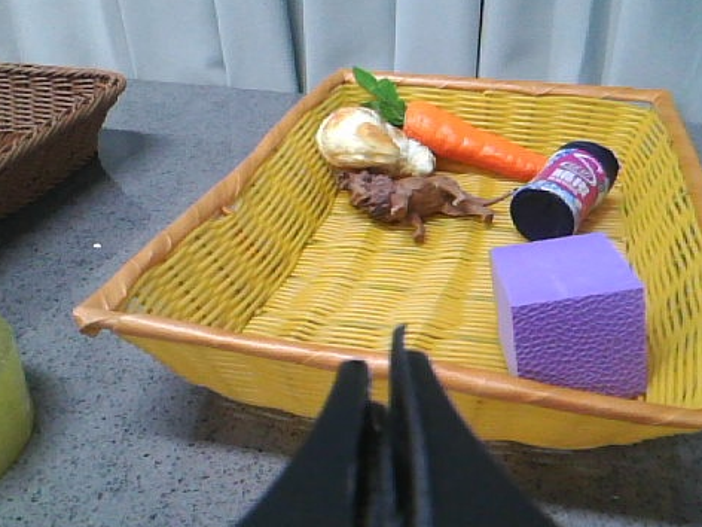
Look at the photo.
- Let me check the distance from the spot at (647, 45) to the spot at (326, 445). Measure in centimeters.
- 68.8 centimeters
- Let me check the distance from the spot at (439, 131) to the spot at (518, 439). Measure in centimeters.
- 30.6 centimeters
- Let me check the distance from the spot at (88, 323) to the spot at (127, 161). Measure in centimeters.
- 36.0 centimeters
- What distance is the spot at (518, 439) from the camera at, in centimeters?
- 33.7 centimeters
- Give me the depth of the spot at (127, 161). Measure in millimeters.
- 652 millimeters
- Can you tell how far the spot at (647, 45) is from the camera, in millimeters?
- 673 millimeters
